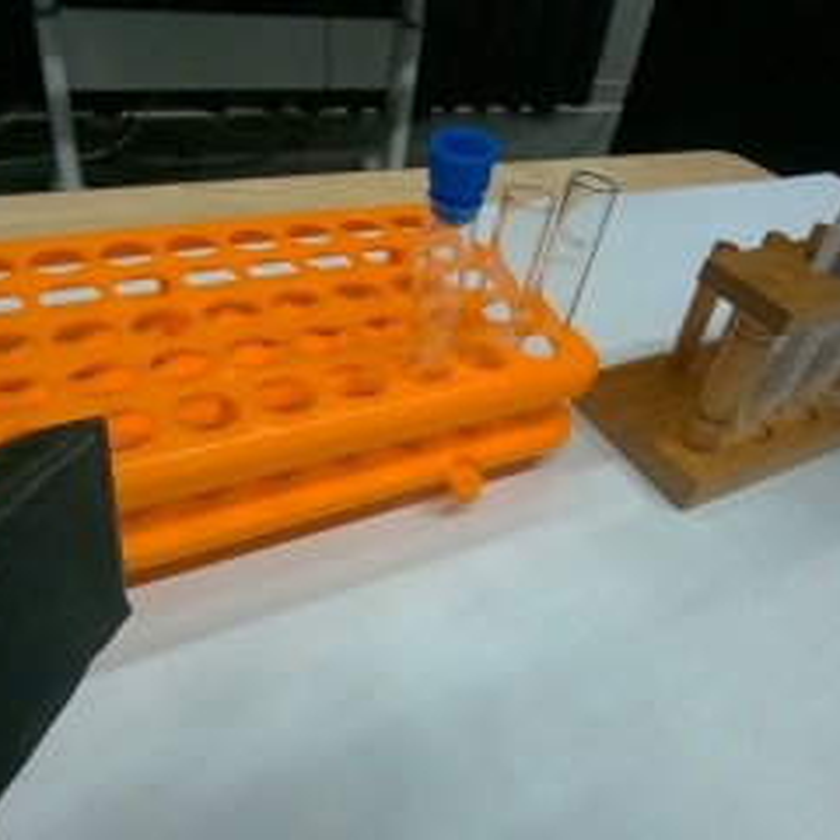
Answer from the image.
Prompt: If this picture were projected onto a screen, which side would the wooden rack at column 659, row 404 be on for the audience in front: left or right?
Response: right

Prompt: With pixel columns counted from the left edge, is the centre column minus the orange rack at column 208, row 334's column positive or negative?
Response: positive

